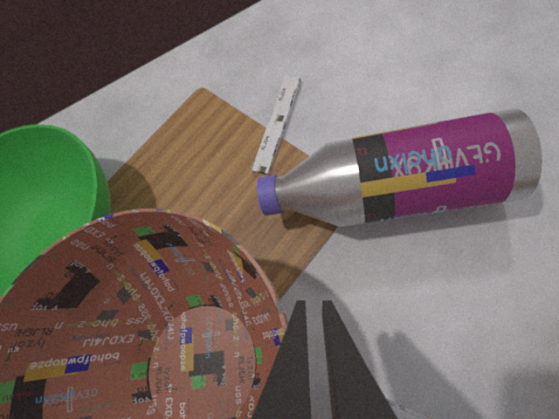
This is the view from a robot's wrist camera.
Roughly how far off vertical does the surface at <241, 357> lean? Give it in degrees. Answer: 90 degrees
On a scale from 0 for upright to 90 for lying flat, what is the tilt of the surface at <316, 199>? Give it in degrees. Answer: 40 degrees
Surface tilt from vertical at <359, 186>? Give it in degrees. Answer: 58 degrees
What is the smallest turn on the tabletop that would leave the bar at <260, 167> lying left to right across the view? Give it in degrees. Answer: 73 degrees
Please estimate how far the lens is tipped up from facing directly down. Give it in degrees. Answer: 25 degrees
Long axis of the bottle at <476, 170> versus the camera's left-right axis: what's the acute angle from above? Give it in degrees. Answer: 4 degrees
